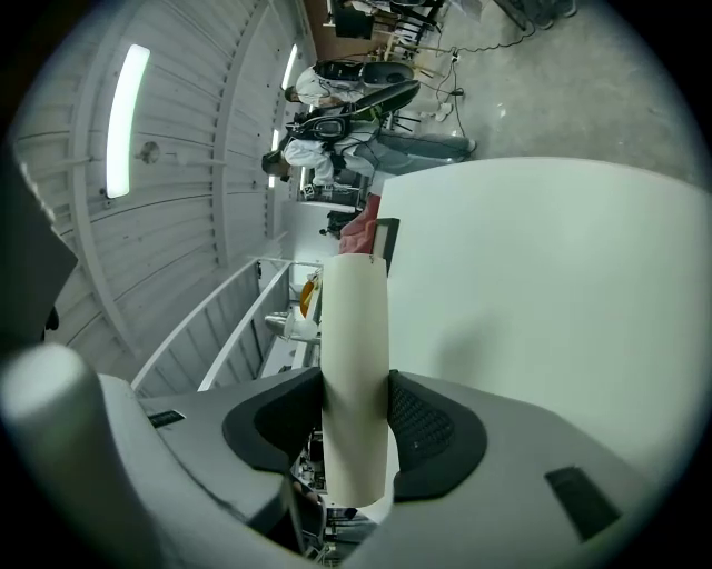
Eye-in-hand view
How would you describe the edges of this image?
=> The edges fall away into dark corners, and the view is strongly curved as if taken through a fisheye lens.
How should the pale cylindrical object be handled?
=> It should be held with gentle, even pressure from both sides so that it is neither dented nor allowed to slip.
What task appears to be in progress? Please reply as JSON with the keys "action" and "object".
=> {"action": "gripping", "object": "pale cylindrical object"}
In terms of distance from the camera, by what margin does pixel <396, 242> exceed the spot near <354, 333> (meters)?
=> Close to 0.18 m.
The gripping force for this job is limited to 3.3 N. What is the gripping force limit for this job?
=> The gripping force limit for this job is 3.3 N.
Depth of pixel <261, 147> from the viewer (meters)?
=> Looks like 2.69 m.
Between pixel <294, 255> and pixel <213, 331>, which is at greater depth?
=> It would be pixel <294, 255>.
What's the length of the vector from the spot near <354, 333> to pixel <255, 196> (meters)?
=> Best guess: 4.15 m.
